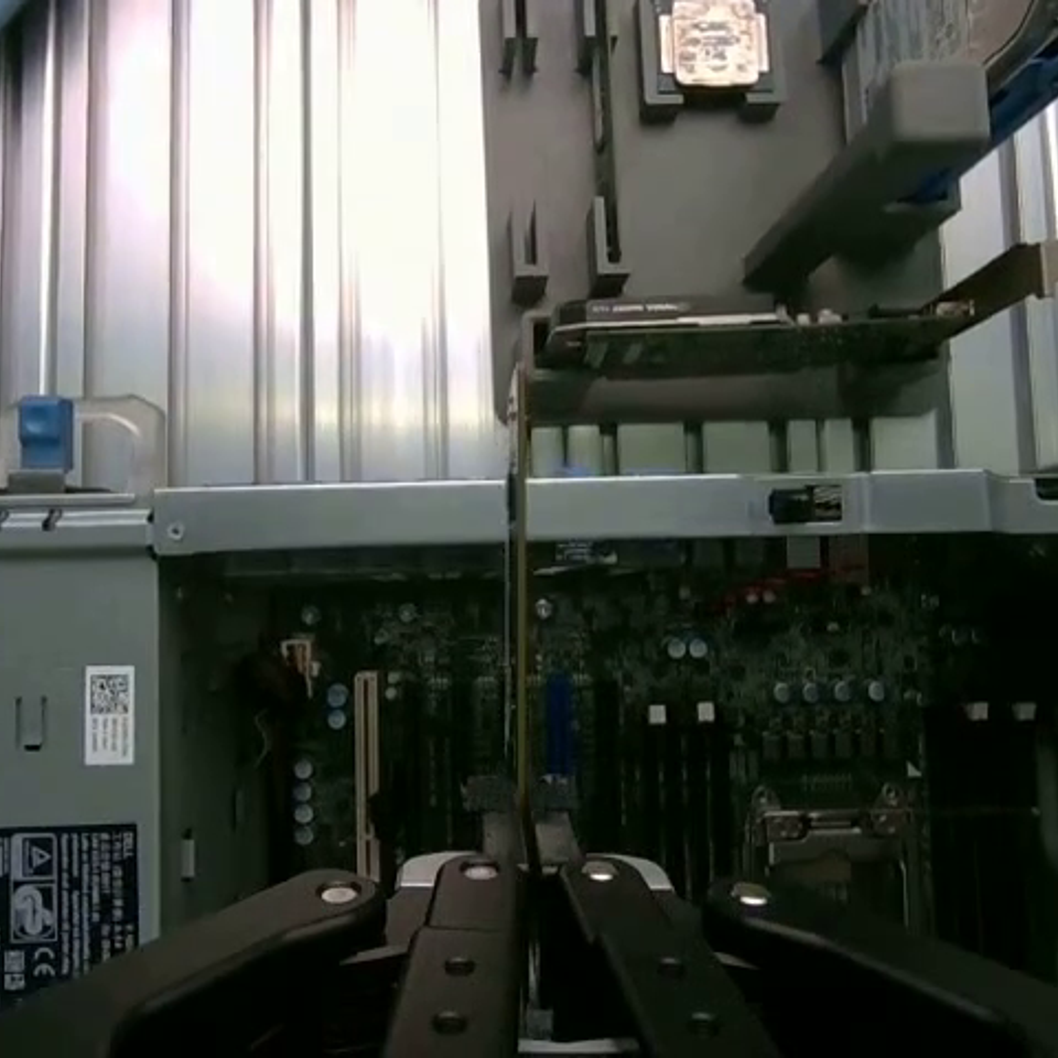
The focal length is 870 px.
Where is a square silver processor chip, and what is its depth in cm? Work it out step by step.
Pixel: (715, 34)
Edge pixels: (671, 44), (765, 44)
Size in pixels = 765 - 671 = 94 px
True size ≈ 4.4 cm
Depth = focal length * true size / size in pixels = 870 * 4.4 / 94 = 40.7 cm
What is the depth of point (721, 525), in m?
0.23
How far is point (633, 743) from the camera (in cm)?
36.9
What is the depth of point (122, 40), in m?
0.41
